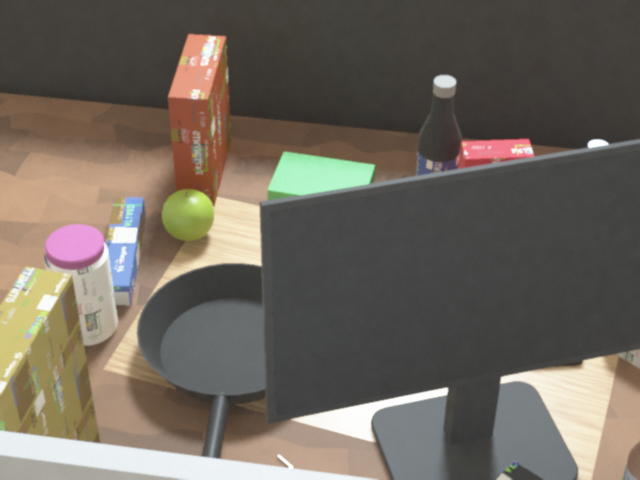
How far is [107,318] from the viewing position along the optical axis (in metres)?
1.640

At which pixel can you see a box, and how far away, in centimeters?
(200, 115), 176.4 centimeters

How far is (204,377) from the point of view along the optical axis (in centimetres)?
161.0

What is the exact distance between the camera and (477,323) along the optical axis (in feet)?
4.514

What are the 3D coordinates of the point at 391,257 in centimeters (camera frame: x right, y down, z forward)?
(7.2, 1.8, 127.6)

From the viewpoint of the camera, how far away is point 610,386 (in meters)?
1.608

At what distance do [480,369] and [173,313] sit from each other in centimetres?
46.0

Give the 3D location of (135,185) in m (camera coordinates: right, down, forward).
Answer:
(-0.280, -0.083, 1.910)

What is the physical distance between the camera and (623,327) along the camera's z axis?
144.7cm

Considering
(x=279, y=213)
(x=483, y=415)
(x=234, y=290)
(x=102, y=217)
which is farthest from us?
(x=102, y=217)

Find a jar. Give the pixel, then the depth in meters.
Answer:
(89,277), 1.576 meters

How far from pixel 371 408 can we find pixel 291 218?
17.62 inches

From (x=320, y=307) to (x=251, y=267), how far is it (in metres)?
0.426

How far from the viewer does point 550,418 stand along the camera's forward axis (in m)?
1.554

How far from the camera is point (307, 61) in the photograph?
1988 mm

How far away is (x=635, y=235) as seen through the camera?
135.1cm

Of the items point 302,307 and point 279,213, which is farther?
point 302,307

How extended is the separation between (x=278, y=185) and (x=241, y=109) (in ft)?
0.832

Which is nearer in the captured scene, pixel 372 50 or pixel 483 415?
pixel 483 415
